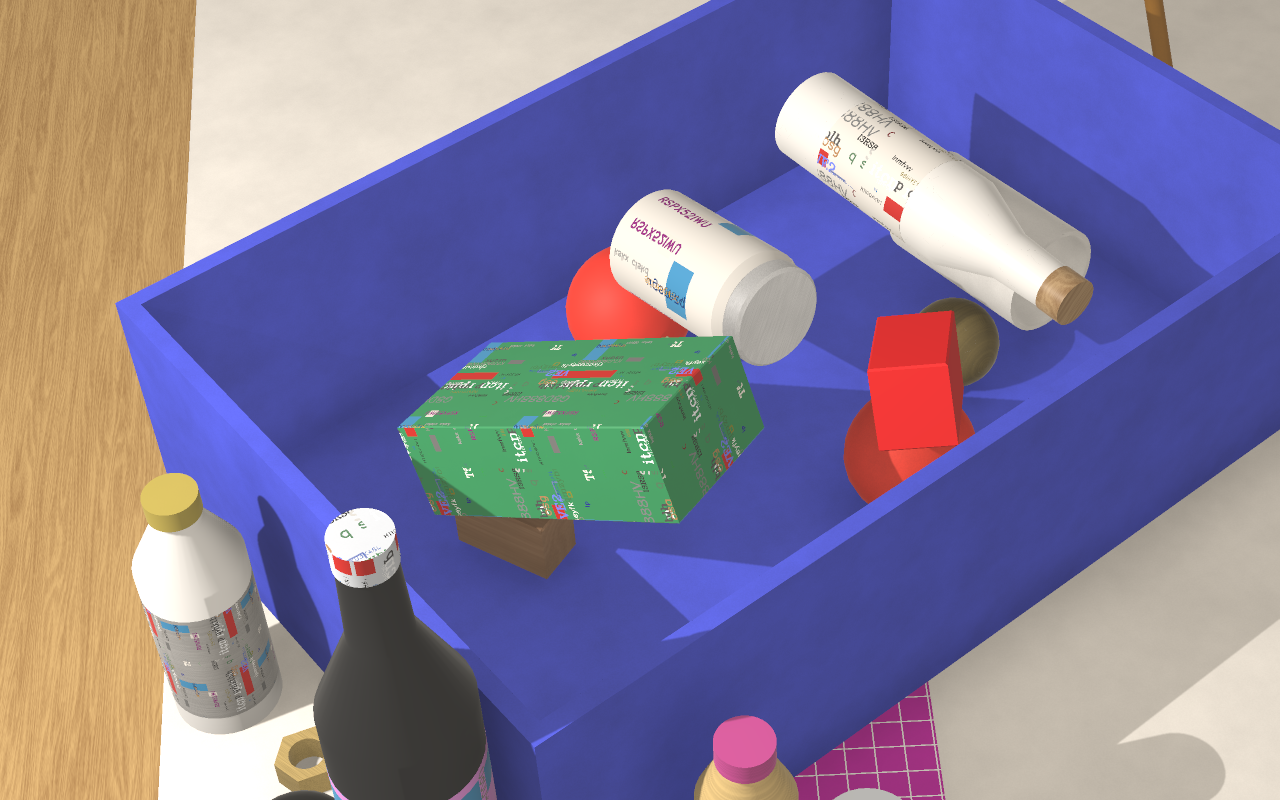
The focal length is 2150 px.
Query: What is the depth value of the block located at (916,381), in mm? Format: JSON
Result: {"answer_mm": 1176}
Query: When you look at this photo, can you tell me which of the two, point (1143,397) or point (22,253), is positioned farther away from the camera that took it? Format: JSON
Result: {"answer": "point (22,253)"}
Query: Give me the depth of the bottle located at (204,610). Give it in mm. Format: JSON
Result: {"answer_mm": 1136}
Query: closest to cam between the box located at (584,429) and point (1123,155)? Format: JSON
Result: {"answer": "box located at (584,429)"}
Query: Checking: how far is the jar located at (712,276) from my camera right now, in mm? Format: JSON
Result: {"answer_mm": 1238}
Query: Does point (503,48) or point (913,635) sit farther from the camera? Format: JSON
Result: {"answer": "point (503,48)"}
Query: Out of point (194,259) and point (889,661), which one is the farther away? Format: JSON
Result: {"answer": "point (194,259)"}
